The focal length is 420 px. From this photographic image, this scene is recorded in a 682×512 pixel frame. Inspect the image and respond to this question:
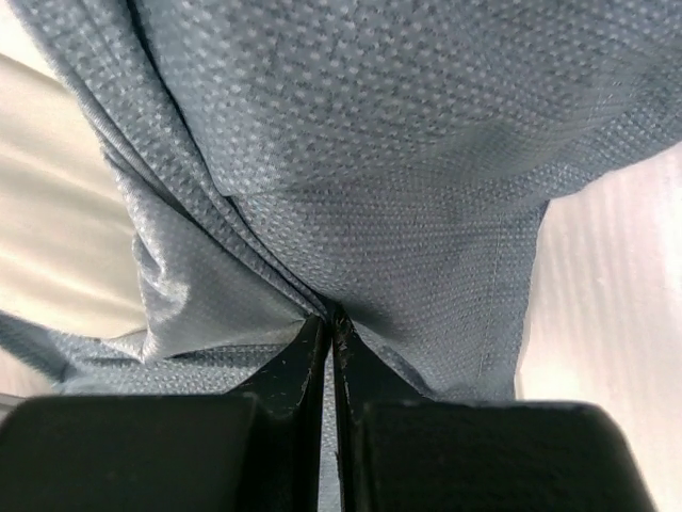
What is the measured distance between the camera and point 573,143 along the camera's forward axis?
0.139 meters

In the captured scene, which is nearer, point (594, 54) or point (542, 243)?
point (594, 54)

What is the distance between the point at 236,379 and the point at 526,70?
0.153 m

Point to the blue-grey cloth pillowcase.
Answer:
(384,149)

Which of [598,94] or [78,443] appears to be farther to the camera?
[598,94]

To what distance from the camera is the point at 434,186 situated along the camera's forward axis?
0.133 metres

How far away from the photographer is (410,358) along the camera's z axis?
0.535 ft

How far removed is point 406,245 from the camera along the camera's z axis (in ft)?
0.452

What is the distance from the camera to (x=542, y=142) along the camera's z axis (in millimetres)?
130

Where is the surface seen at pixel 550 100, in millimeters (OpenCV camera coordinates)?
(61, -46, 121)

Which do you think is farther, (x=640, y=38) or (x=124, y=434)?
(x=640, y=38)

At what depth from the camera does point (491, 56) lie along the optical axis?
109mm

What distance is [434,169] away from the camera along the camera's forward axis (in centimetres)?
12.8

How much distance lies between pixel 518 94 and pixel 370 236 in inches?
2.28

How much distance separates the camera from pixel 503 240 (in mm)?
160

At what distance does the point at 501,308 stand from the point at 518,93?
91 millimetres

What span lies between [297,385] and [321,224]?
51 millimetres

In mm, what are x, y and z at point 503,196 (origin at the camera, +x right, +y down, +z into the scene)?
(57, -21, 146)
